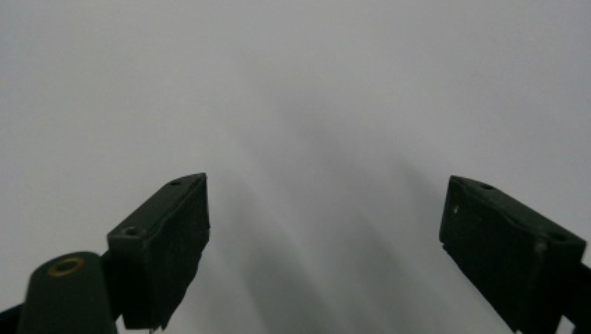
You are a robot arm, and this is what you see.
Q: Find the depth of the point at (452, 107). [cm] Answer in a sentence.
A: The distance between the lens and the point at (452, 107) is 16 centimetres.
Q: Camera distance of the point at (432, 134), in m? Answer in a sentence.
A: From where the picture was taken, the point at (432, 134) is about 0.15 metres away.
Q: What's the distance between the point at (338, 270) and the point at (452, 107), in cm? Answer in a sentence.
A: The actual distance between the point at (338, 270) and the point at (452, 107) is close to 10 centimetres.
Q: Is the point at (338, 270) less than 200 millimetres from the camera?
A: Yes.
